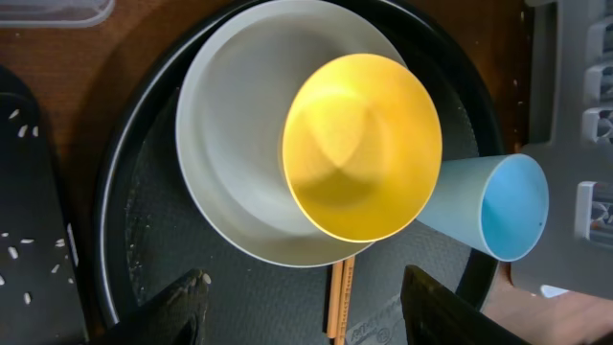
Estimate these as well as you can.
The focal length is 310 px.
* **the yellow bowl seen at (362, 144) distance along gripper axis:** 6.4 inches
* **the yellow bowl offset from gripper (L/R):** right by 1.8 inches
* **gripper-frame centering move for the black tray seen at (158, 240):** left by 3.8 inches; down by 2.3 inches
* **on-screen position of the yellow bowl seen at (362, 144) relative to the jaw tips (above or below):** above
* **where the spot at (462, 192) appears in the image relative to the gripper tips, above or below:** above
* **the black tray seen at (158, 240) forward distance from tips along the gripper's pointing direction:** 3.7 inches
